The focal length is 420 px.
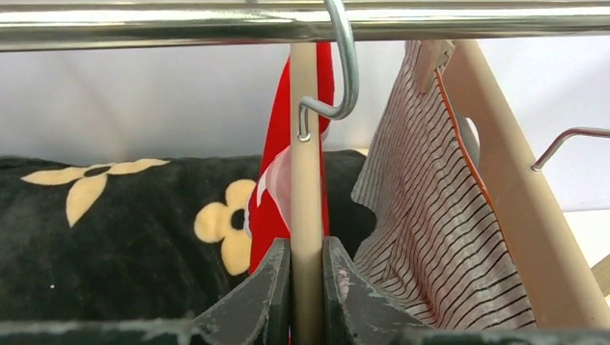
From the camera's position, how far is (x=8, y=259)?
41.3 cm

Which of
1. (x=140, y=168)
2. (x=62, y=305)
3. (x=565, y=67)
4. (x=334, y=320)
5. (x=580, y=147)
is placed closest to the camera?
(x=334, y=320)

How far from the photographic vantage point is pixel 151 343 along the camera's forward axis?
34mm

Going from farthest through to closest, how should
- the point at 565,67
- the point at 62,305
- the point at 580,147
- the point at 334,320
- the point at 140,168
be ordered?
the point at 580,147, the point at 565,67, the point at 140,168, the point at 62,305, the point at 334,320

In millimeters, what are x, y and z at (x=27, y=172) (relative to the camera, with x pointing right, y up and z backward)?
(-336, -1, -508)

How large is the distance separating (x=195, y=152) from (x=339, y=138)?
0.20 meters

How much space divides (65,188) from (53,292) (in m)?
0.13

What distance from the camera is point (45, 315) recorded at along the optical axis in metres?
0.39

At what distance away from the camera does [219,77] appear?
497 millimetres

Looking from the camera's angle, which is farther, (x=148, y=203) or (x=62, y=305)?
(x=148, y=203)

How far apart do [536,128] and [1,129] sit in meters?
0.73

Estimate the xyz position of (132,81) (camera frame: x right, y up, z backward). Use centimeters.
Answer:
(-19.5, 10.3, -48.1)

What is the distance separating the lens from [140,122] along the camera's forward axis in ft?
1.73

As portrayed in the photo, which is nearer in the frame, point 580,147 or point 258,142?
point 258,142

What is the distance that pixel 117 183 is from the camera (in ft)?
1.58

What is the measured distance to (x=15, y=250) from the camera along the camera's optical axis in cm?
41.9

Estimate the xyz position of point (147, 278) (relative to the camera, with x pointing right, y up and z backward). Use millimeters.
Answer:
(-159, -108, -417)

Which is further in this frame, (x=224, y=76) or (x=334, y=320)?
(x=224, y=76)

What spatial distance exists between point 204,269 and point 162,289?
4.5 centimetres

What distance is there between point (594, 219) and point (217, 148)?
2.405 ft

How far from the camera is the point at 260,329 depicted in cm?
7.1

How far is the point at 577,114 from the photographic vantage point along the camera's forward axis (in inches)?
24.55

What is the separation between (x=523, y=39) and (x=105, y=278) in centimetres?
55.2
